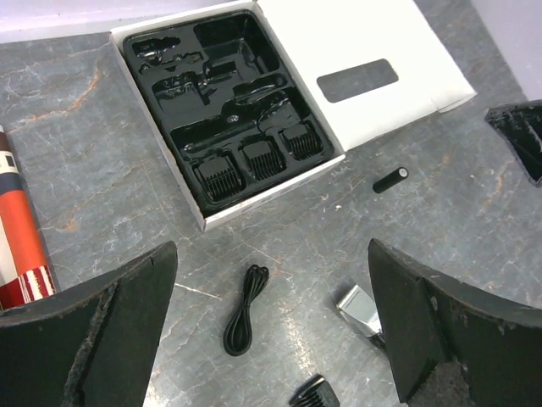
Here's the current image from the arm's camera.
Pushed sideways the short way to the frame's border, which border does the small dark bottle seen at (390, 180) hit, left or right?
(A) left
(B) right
(B) right

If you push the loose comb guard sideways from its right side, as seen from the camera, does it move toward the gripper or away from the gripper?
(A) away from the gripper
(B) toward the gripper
(B) toward the gripper

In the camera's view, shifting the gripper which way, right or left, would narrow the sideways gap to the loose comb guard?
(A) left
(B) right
(B) right

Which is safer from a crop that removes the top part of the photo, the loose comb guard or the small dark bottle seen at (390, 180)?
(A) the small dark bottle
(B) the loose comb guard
(B) the loose comb guard

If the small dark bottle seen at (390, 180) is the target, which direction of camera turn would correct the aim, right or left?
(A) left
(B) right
(B) right

